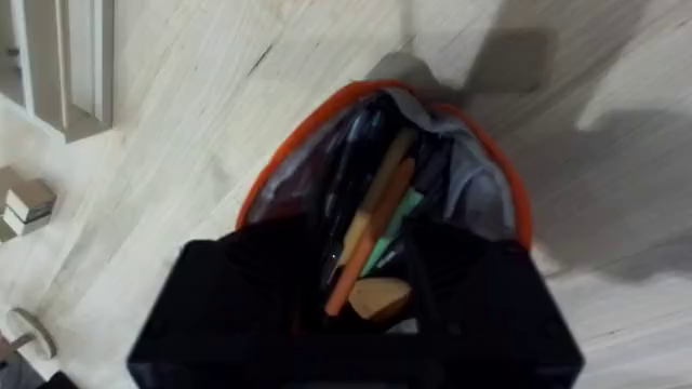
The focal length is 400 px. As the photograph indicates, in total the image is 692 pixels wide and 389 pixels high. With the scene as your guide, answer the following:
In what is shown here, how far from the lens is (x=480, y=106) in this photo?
219 millimetres

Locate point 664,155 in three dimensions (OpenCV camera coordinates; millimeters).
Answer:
(154, -17, 194)

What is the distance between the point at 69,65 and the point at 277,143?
0.187 metres

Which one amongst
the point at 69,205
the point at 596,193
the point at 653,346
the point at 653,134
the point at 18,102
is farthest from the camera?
the point at 69,205

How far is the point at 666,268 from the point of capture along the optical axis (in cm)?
21.5

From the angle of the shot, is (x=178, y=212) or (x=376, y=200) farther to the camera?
(x=178, y=212)

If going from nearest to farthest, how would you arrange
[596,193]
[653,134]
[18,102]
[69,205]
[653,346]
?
[653,134], [596,193], [653,346], [18,102], [69,205]

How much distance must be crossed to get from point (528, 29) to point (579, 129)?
0.188 feet

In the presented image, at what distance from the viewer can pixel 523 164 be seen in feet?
0.730

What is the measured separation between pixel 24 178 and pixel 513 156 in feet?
1.709

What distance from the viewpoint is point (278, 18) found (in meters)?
0.246

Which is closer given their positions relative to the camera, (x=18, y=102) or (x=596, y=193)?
(x=596, y=193)

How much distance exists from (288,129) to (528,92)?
15.4 cm

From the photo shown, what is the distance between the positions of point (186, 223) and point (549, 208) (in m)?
0.302

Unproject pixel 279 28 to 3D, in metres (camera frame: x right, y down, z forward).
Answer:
(-0.045, -0.101, 0.248)

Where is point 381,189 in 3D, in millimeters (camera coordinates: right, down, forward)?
(18, 0, 231)

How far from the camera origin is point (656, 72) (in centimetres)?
18.2

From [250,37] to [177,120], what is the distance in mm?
103

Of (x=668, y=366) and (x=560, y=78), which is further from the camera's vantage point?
(x=668, y=366)

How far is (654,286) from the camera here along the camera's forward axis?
22.2 cm

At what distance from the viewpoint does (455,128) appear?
0.210m

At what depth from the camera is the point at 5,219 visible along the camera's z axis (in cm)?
44.5

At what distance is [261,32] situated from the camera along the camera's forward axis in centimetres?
25.5
